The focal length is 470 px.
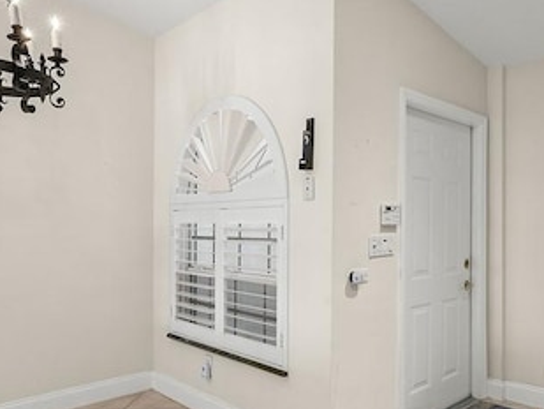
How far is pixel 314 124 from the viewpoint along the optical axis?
8.47 feet

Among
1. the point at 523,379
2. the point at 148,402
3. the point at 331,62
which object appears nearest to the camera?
the point at 331,62

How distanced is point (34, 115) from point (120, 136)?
57 centimetres

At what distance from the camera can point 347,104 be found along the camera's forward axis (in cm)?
253

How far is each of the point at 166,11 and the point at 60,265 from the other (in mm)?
2000

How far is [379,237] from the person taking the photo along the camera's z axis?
265 centimetres

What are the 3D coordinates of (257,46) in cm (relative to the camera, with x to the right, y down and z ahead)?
(-5, -97, 307)

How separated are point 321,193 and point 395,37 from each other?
1068 millimetres

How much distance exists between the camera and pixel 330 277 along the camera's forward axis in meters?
2.45

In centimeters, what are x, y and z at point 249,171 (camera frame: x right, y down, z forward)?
(-11, -20, 312)

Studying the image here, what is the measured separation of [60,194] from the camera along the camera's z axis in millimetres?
3808

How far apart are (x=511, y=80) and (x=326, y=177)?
1.88 m

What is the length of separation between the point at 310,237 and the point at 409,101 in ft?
3.48

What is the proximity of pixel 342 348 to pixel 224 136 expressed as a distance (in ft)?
5.39

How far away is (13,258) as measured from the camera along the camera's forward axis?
11.9 feet

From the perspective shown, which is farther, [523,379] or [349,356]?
[523,379]

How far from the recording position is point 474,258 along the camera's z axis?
3323 millimetres

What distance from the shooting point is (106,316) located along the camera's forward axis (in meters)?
3.94

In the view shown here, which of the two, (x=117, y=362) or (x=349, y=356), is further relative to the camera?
(x=117, y=362)

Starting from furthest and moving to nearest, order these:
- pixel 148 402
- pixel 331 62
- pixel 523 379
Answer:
pixel 148 402 → pixel 523 379 → pixel 331 62

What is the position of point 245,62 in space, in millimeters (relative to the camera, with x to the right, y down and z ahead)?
(-129, -897, 3181)

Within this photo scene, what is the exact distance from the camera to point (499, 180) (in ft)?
10.8

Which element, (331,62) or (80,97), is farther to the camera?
(80,97)
